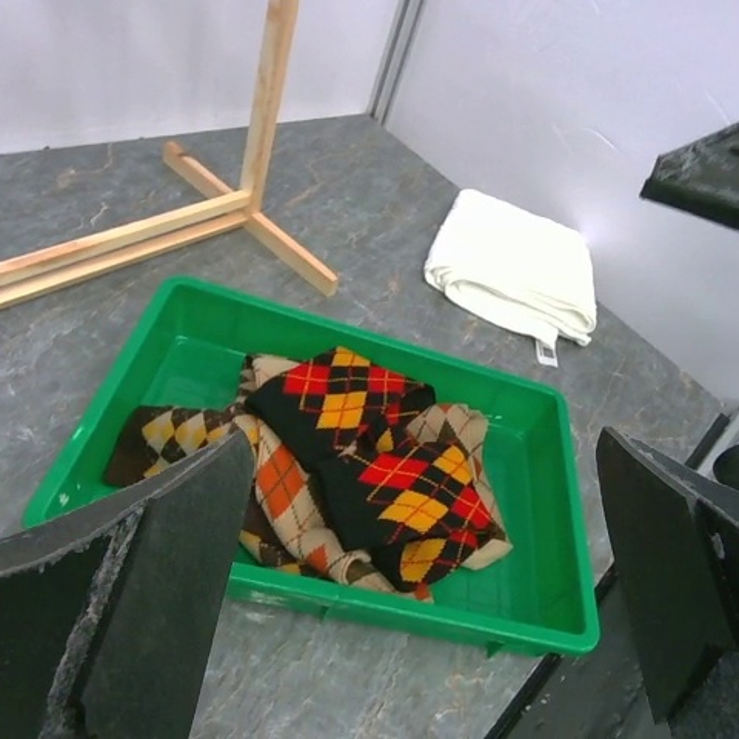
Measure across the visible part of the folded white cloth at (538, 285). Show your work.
Actual span ≈ 22.1 cm
Edges: (439, 231), (596, 317)
Span in pixels = sqrt((596 - 439)^2 + (317 - 231)^2) = 179 px
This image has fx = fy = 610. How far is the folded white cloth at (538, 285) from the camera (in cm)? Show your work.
Depth = focal length * actual span / span in pixels = 610 * 22.1 / 179 = 75.3 cm
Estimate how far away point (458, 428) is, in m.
0.52
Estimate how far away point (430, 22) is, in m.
0.90
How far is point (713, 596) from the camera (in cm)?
8.8
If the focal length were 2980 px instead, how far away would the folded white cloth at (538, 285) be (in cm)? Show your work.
Depth = focal length * actual span / span in pixels = 2980 * 22.1 / 179 = 367.9 cm
